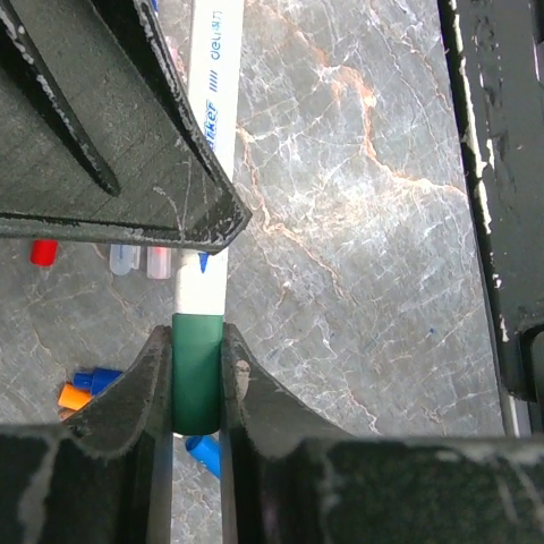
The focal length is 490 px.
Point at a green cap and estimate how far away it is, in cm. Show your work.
Location: (198, 368)
Opposite edges: (197, 314), (197, 434)
Size in pixels = 434 − 314 = 120 px
Real size ≈ 3.0 cm
Depth = focal length × real size ÷ size in pixels = 490 × 3.0 ÷ 120 = 12.2 cm
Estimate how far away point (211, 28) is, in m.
0.117
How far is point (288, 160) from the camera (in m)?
0.257
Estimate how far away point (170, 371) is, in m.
0.114
